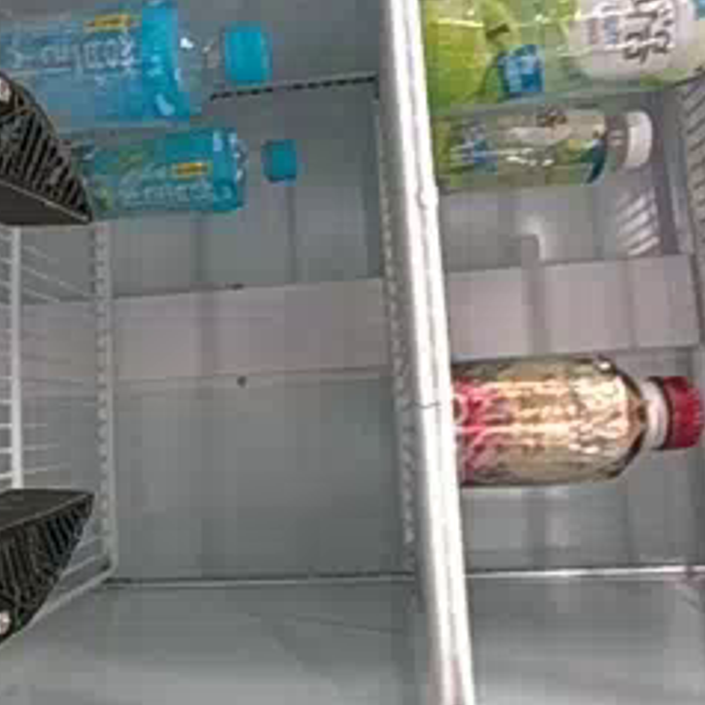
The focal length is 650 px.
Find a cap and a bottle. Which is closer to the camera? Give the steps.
Cap: pixel (247, 39), depth ≈ 35.1 cm
Bottle: pixel (561, 419), depth ≈ 30.6 cm
Comparison: 30.6 < 35.1
Closer to the camera: bottle
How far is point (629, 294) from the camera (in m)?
0.583
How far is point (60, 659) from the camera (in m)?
0.410
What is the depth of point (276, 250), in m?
0.648
